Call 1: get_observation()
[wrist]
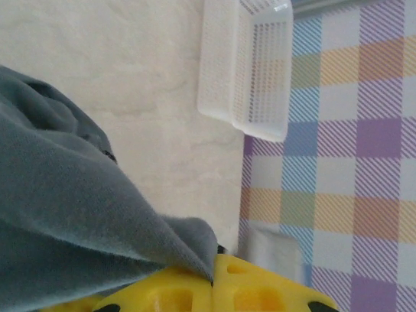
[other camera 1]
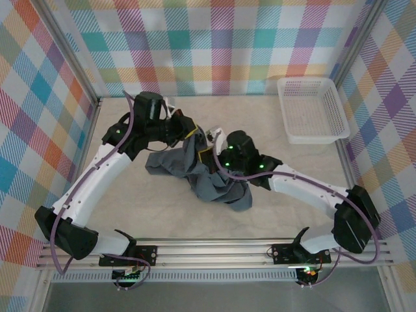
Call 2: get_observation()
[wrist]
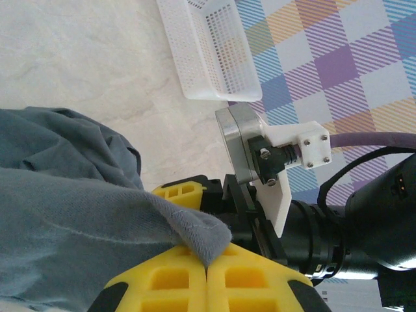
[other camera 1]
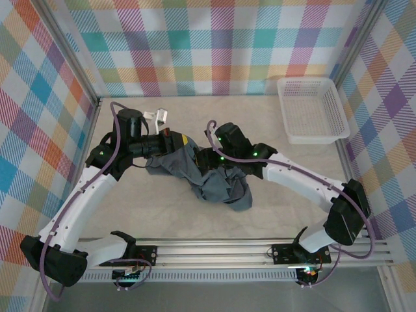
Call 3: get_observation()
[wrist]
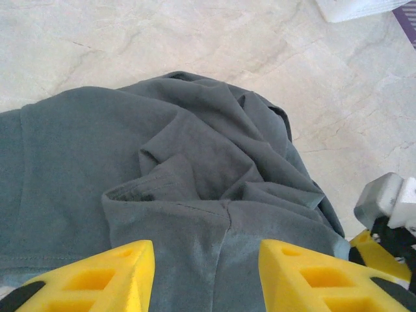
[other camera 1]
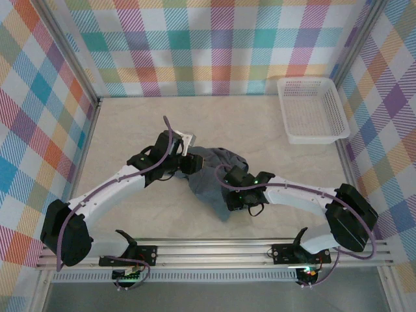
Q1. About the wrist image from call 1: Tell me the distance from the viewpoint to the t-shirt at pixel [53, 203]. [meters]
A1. Somewhere near 0.092 m.

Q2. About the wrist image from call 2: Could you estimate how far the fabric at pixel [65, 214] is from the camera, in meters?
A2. Estimated at 0.102 m.

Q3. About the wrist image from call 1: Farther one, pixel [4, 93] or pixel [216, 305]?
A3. The farther one is pixel [4, 93].

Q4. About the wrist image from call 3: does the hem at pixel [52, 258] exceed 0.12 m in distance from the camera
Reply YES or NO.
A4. YES

